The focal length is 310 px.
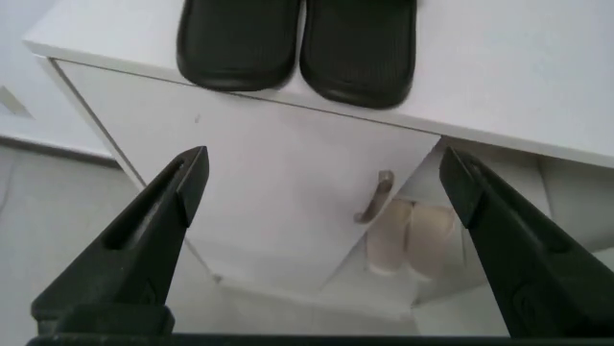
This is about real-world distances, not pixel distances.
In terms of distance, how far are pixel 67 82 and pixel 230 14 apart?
13.5 centimetres

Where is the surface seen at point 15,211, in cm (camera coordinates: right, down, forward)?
(-95.4, 14.2, 102.9)

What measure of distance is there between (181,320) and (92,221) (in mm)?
453

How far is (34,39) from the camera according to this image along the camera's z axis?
219mm

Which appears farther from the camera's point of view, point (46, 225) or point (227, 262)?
point (46, 225)

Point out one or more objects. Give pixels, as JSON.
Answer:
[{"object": "handle", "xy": [376, 200]}]

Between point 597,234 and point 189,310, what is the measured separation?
951 millimetres

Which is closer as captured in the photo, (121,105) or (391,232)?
(121,105)

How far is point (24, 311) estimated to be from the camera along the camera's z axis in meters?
0.885

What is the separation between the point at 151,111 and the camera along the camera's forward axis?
0.836 feet

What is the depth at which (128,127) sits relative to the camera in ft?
0.915

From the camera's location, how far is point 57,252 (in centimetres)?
97.7

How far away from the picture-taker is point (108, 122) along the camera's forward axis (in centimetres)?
27.8

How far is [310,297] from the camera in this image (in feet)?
2.922

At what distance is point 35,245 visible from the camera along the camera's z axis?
3.224 feet

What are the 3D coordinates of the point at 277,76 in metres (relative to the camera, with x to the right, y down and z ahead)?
(-0.020, -0.065, 0.221)

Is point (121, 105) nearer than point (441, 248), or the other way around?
point (121, 105)

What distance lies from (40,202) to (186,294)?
601 millimetres
